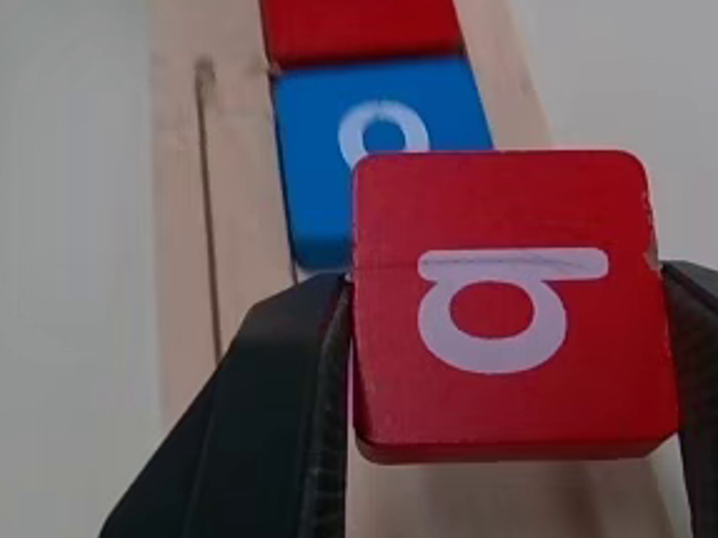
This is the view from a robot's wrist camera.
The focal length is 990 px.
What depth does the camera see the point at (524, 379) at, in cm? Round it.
9 cm, roughly.

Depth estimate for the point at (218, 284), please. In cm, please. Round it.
About 14 cm.

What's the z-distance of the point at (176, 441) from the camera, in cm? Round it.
7 cm, roughly.

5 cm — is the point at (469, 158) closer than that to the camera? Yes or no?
no

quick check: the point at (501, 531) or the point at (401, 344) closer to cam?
That would be the point at (401, 344).

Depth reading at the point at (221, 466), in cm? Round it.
Roughly 7 cm from the viewpoint.

